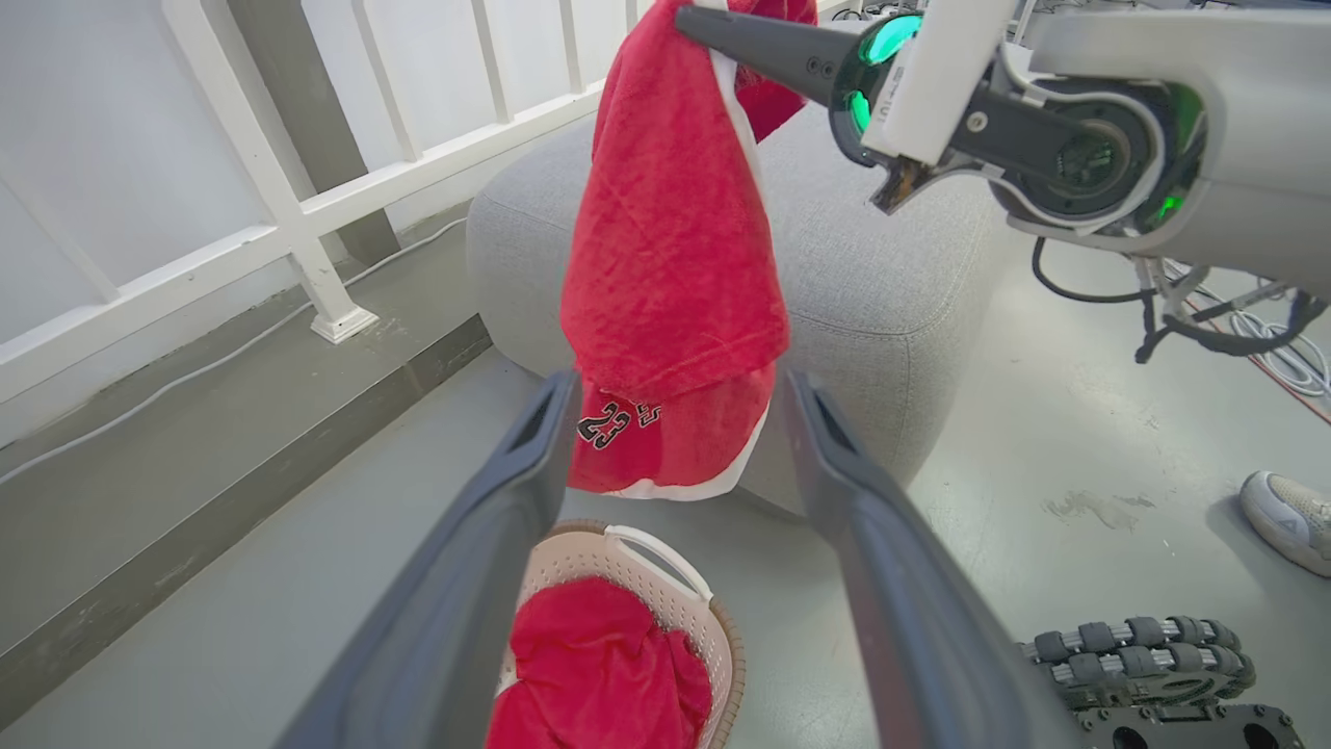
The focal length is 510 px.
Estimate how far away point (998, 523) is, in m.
0.620
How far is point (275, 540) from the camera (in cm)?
59.6
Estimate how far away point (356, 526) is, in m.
0.610
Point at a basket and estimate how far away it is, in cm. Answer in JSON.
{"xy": [584, 549], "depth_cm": 47.4}
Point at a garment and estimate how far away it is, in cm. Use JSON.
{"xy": [672, 308], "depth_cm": 20.7}
